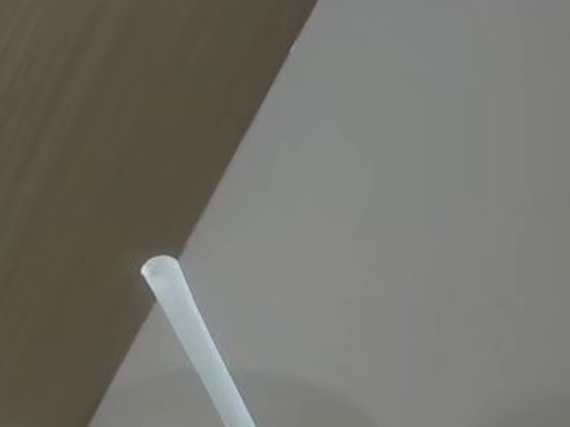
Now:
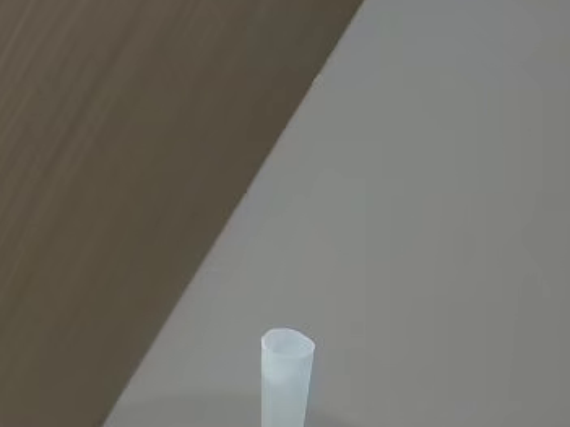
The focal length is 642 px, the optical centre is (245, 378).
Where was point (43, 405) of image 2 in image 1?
[36, 389]
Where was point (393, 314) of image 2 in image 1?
[371, 282]
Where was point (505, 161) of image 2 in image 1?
[472, 126]
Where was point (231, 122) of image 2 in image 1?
[201, 103]
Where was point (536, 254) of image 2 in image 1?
[506, 215]
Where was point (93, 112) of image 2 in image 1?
[62, 102]
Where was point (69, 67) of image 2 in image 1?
[34, 60]
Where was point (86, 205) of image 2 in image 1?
[63, 192]
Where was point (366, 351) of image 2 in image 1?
[346, 320]
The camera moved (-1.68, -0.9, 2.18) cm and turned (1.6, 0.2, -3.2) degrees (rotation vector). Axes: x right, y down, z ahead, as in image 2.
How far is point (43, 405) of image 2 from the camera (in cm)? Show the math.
In image 1: (36, 389)
Lens distortion: small
Without the rotation = (36, 389) rotated by (-1.6, -0.2, 3.2) degrees = (33, 395)
Parallax in x = 33 − 43 = -10 px
Pixels from centre = 33 − 245 = -212 px
Depth = (focal length × move right − pixels from centre × move ahead) / parallax = (642 × (-1.68) − (-212) × 2.18) / (-10) = (-1078.56 − (-462.16)) / (-10) = -616.4 / (-10) = 61.6 cm
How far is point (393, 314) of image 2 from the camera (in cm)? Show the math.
In image 1: (371, 282)
Lens distortion: small
Without the rotation = (371, 282) rotated by (-1.6, -0.2, 3.2) degrees = (373, 307)
Parallax in x = 373 − 393 = -20 px
Pixels from centre = 373 − 245 = 128 px
Depth = (focal length × move right − pixels from centre × move ahead) / parallax = (642 × (-1.68) − 128 × 2.18) / (-20) = (-1078.56 − 279.04) / (-20) = -1357.6 / (-20) = 67.9 cm
